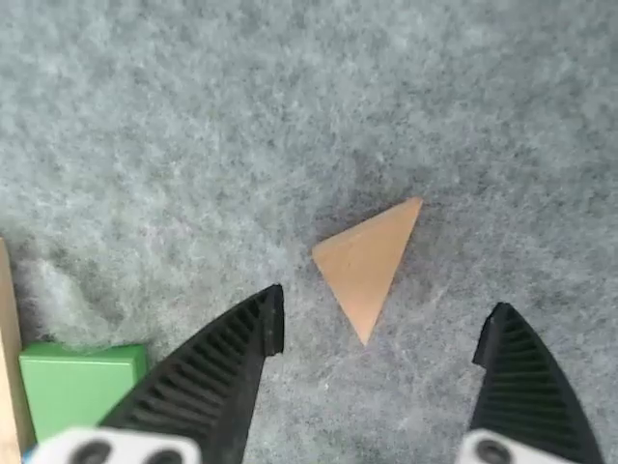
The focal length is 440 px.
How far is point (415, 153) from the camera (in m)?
0.124
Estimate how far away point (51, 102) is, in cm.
11.8
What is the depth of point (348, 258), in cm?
12.4
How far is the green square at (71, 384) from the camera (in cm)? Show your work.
Real span ≈ 3.7 cm
Endpoints: (26, 394), (148, 368)
Apparent span = √((148 − 26)² + (394 − 368)²) = 125 px
Distance from the camera = focal length × real span ÷ apparent span = 440 × 3.7 ÷ 125 = 13.0 cm
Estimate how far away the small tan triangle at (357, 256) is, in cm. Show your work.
Real span ≈ 2.3 cm
Endpoints: (320, 242), (395, 272)
Apparent span = √((395 − 320)² + (272 − 242)²) = 81 px
Distance from the camera = focal length × real span ÷ apparent span = 440 × 2.3 ÷ 81 = 12.5 cm
